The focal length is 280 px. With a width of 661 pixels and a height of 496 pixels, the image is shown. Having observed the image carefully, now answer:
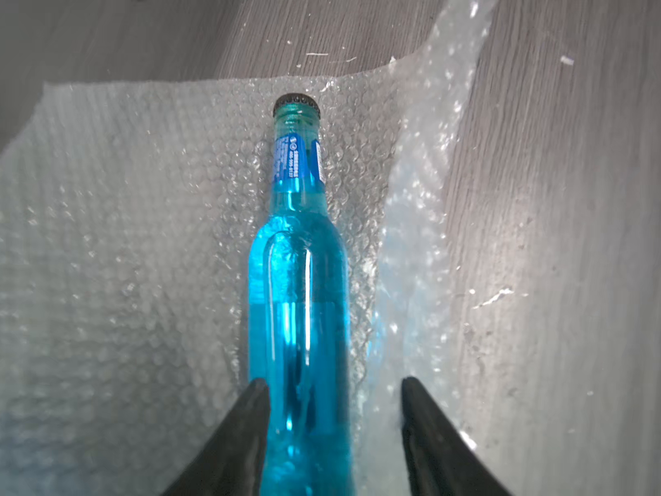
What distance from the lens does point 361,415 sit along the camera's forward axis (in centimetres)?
16.5

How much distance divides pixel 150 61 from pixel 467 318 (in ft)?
0.962

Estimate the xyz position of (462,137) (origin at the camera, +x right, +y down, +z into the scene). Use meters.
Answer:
(0.088, -0.069, 0.184)

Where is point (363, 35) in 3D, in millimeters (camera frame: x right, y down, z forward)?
(24, -148, 203)

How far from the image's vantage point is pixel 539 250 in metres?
0.169

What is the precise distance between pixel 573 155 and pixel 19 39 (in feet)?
1.469

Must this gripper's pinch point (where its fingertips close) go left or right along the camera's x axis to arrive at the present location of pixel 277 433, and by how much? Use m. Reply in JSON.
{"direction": "left", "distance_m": 0.021}

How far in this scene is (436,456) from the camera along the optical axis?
65 mm

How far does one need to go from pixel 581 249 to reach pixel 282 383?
18.5 centimetres

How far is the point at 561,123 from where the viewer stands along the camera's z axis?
179 mm

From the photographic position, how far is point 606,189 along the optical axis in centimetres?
17.1

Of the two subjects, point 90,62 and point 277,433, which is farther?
point 90,62

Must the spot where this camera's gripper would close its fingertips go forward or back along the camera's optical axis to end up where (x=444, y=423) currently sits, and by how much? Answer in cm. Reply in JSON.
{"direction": "back", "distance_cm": 2.2}

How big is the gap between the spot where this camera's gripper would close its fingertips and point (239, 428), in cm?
3.3

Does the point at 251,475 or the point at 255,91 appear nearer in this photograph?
the point at 251,475

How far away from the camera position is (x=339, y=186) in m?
0.186

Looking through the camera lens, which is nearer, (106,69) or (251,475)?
(251,475)

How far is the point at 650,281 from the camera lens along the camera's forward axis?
161mm

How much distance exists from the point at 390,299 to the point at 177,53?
24.1cm

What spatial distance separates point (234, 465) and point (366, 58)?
228 millimetres

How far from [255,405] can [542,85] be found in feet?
0.794

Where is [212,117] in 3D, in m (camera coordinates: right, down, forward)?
(-0.087, -0.091, 0.203)

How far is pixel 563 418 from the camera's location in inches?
6.12

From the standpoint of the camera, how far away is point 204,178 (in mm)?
192

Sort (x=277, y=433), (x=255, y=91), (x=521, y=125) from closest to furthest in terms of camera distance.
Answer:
(x=277, y=433) < (x=521, y=125) < (x=255, y=91)

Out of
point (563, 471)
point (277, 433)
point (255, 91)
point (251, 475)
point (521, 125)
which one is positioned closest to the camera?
point (251, 475)

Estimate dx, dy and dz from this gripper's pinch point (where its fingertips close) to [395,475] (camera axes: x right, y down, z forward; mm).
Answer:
(37, 71, 62)
